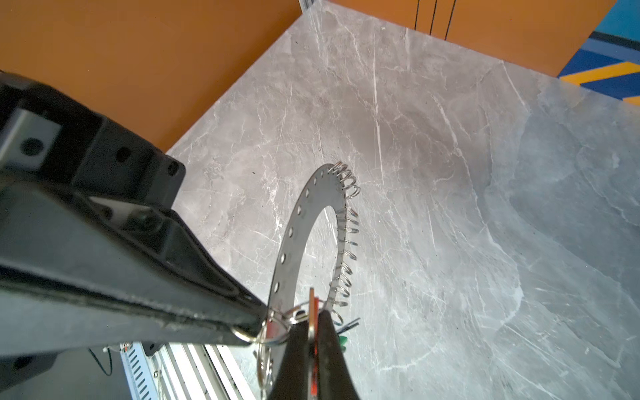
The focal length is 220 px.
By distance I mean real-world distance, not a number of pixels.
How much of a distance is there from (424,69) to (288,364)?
550mm

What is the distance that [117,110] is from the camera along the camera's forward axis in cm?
51.4

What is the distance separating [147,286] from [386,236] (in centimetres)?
35.1

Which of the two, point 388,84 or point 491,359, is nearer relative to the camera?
point 491,359

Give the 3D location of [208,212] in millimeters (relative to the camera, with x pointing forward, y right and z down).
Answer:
(496, -227, 41)

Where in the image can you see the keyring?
(294,242)

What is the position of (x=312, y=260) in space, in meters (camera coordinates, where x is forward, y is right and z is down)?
(0.394, 0.000, 0.111)

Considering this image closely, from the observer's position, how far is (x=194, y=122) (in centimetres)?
64.9

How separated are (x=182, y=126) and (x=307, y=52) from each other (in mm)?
392

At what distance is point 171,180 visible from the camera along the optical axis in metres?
0.13

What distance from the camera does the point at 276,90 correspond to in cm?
57.3

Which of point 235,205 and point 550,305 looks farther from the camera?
point 235,205

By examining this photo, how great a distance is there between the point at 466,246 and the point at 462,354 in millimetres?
135

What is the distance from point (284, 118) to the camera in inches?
20.88

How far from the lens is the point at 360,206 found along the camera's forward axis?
1.323 ft

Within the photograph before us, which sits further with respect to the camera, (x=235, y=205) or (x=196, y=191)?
(x=196, y=191)

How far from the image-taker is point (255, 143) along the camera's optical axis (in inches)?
20.81

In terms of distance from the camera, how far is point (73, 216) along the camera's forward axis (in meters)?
0.07
